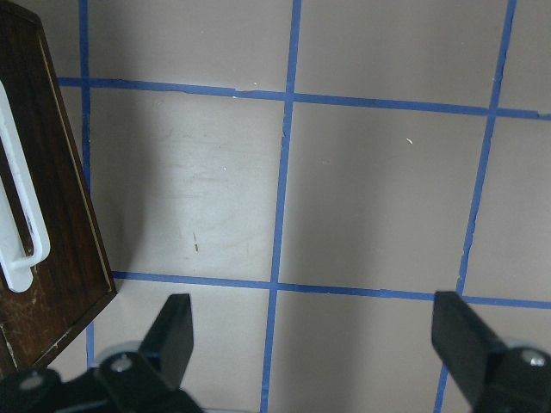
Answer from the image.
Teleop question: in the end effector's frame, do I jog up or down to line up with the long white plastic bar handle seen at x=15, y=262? Down
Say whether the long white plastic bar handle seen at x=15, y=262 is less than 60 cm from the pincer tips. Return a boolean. True
